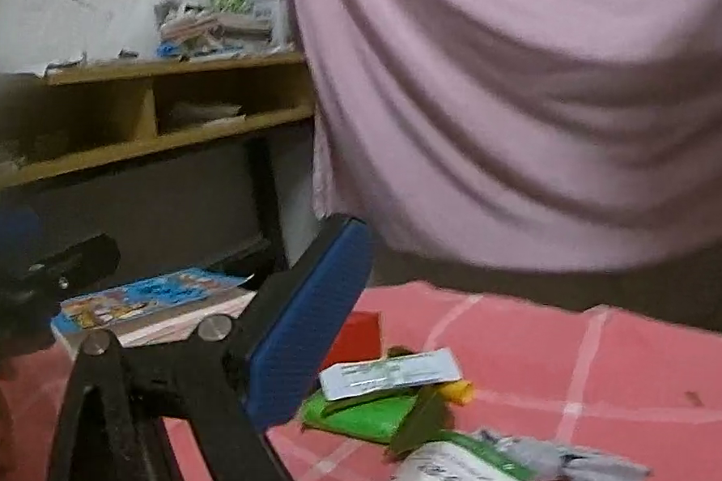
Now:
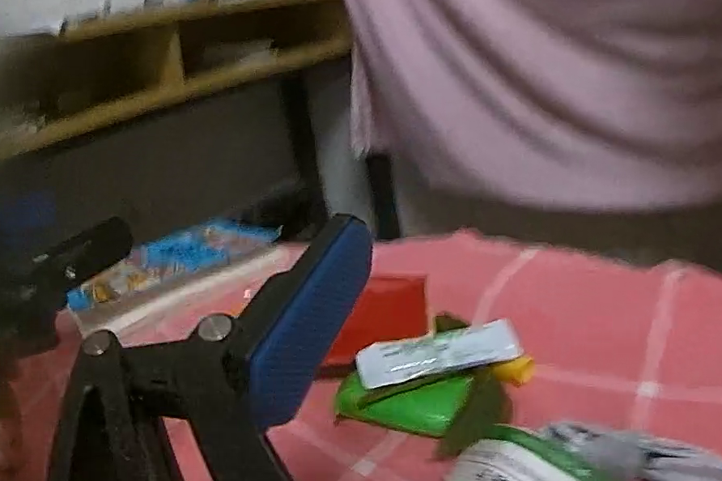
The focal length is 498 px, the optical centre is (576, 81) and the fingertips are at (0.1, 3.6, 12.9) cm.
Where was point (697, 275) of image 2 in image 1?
[621, 317]
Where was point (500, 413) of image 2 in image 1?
[443, 424]
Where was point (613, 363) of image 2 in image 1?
[544, 387]
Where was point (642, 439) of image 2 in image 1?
[565, 446]
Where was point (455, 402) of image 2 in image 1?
[403, 413]
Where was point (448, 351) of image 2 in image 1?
[398, 372]
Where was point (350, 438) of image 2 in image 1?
[315, 443]
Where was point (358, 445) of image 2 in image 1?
[321, 449]
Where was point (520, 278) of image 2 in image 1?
[464, 318]
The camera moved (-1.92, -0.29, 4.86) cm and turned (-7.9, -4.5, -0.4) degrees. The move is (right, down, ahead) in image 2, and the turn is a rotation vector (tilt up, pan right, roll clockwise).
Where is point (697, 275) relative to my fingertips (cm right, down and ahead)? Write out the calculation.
Same point in image 1: (621, 317)
Lens distortion: too large to triangulate
Depth ≈ 29.3 cm
Right of the camera ≈ 7.7 cm
Down from the camera ≈ 12.4 cm
Offset = (right, down, depth) - fingertips = (7.7, 12.4, 29.3) - (0.1, 3.6, 12.9) = (7.6, 8.8, 16.4) cm
Between the fingers? no
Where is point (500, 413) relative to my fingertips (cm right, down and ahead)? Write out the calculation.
Same point in image 1: (443, 424)
Lens distortion: too large to triangulate
Depth ≈ 18.5 cm
Right of the camera ≈ -3.4 cm
Down from the camera ≈ 14.9 cm
Offset = (right, down, depth) - fingertips = (-3.4, 14.9, 18.5) - (0.1, 3.6, 12.9) = (-3.5, 11.3, 5.6) cm
Between the fingers? no
